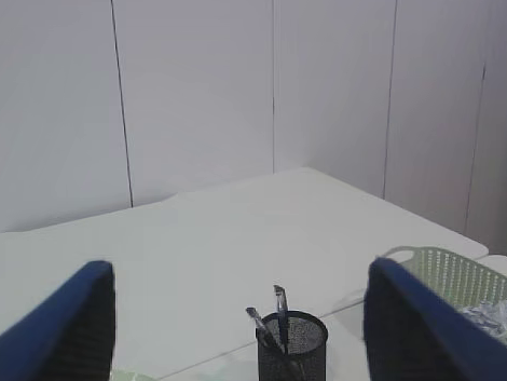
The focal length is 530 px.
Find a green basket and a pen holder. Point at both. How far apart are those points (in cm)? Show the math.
Green basket: pixel (465, 283), depth ≈ 79.6 cm
Pen holder: pixel (292, 377), depth ≈ 59.1 cm
Offset across the image ≈ 28.6 cm
Depth offset = 79.6 − 59.1 = 20.5 cm
Straight-line distance = √(offset across the image² + depth offset²) = √(28.6² + 20.5²) = 35.2 cm
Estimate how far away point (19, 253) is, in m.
1.072
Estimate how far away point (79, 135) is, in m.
1.183
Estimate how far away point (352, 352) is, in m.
0.745
